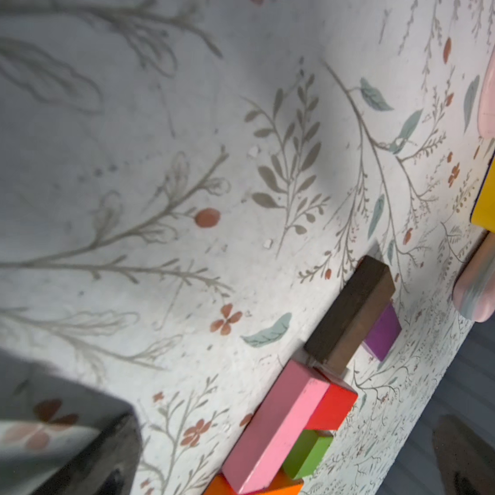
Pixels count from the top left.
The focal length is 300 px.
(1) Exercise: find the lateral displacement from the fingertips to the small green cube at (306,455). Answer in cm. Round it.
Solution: Right by 1 cm.
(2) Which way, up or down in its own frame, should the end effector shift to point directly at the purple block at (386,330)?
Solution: Down.
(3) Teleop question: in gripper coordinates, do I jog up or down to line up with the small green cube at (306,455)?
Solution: Down.
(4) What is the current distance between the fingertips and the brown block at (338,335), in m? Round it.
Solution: ~0.06 m.
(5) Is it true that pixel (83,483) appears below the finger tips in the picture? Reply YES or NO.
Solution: YES.
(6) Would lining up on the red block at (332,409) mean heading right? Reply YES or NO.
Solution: YES.
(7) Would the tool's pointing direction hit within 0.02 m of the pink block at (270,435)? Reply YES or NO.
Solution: NO.
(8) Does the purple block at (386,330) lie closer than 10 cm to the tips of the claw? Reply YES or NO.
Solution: NO.
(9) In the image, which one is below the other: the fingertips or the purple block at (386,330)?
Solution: The fingertips.
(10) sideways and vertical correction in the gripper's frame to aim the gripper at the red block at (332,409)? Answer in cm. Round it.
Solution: Right by 3 cm, down by 7 cm.
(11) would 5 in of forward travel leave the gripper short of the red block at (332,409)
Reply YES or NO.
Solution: NO.
